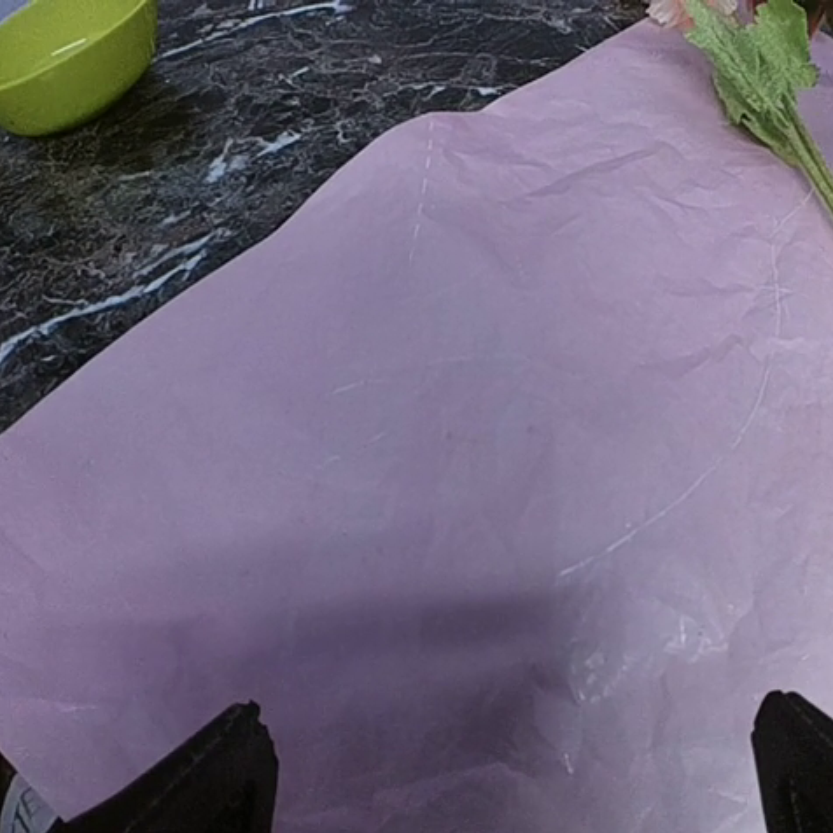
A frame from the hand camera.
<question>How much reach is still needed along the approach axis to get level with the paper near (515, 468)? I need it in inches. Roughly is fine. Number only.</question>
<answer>3</answer>
